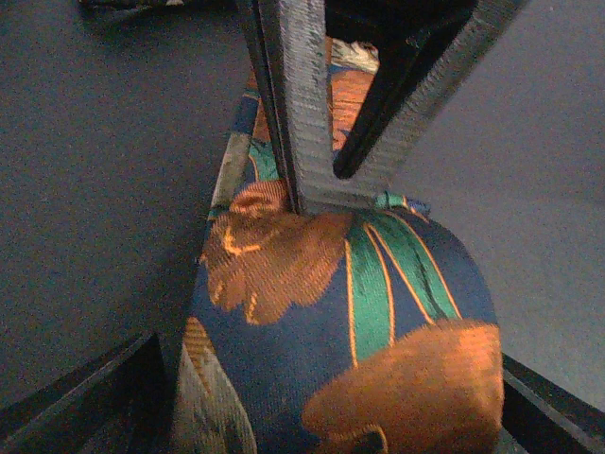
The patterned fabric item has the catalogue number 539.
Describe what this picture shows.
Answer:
A gripper reaches down to a patterned piece of fabric, which looks like a necktie in navy, green and orange-brown, on a dark grey surface.
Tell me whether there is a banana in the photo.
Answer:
No, there is no banana in the photo.
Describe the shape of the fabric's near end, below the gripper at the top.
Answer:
Rounded and bulging
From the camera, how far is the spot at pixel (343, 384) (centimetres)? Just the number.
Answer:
6.4
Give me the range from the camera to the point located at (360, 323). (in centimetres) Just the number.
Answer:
6.7
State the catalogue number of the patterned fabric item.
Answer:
The catalogue number of the patterned fabric item is 539.
